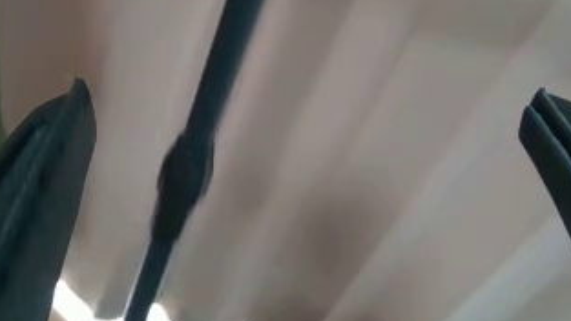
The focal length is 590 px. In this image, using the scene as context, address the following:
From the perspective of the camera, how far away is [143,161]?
76.3cm

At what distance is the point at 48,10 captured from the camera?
578mm

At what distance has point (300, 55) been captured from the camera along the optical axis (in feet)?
2.120

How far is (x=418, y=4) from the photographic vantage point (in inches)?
23.52

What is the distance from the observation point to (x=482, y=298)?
941 millimetres

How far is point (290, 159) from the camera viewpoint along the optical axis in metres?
0.785

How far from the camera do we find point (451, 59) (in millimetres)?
654

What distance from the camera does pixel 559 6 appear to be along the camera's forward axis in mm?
595

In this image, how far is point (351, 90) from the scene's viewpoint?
688mm
